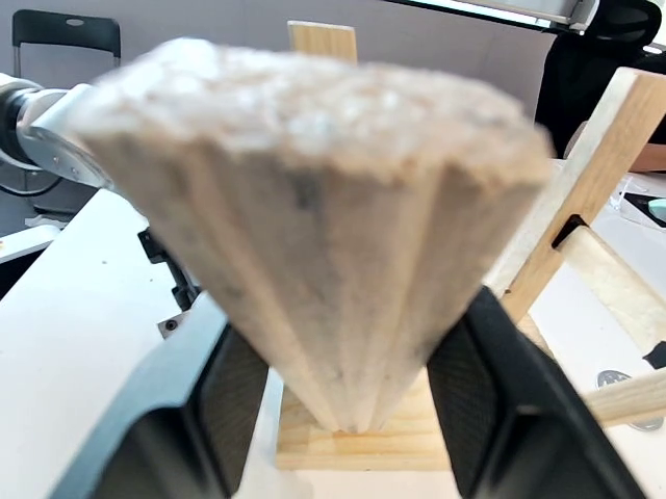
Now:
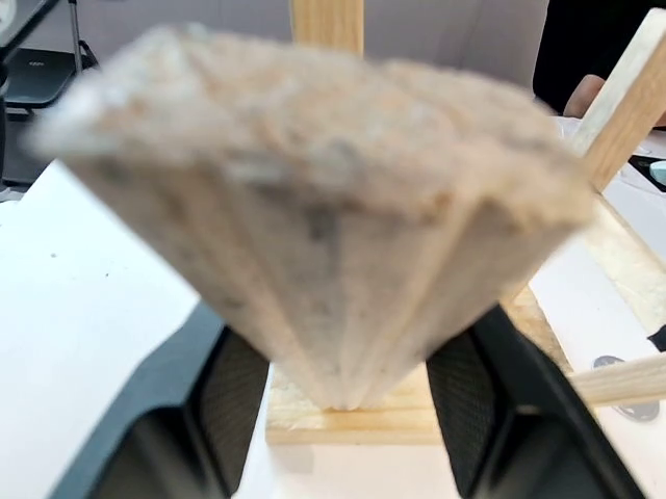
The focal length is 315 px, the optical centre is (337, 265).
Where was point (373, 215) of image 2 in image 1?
moved
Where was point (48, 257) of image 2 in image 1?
[94, 271]
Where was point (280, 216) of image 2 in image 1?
moved
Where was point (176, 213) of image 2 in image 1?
on the gripper
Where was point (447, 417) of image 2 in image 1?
on the gripper
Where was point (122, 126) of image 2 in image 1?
on the gripper
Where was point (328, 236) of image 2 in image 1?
moved
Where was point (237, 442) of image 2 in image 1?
on the gripper
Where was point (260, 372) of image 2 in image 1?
on the gripper
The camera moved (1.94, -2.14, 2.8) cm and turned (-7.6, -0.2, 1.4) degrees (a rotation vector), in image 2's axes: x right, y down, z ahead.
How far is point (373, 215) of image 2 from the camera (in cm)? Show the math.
In image 1: it moved, so can't triangulate
Estimated depth ~ 4.4 cm
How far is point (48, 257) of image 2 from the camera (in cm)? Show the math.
In image 1: (94, 271)
Lens distortion: small
Without the rotation = (94, 271) rotated by (7.6, 0.2, -1.4) degrees = (94, 235)
Disparity in x = 94 - 48 = 46 px
Pixels from centre = 94 - 337 = -243 px
Depth = (focal length * move right - pixels from centre * move ahead) / disparity = (315 * 1.94 - (-243) * 2.8) / 46 = (611.1 - (-680.4)) / 46 = 1291.5 / 46 = 28.1 cm
